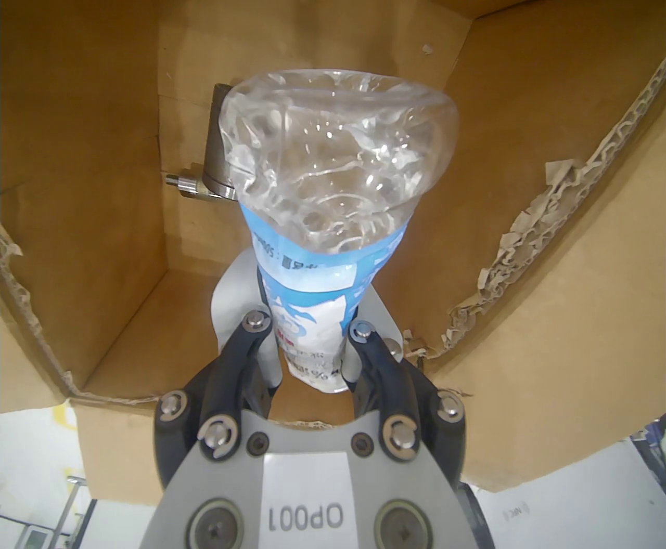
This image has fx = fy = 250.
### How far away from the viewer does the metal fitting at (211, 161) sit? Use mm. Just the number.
181

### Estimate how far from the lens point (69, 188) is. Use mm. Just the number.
129

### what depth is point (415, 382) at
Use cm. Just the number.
8.5

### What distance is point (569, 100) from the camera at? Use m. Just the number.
0.093

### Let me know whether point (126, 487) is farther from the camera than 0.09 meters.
Yes.

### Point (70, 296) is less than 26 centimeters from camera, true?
Yes.

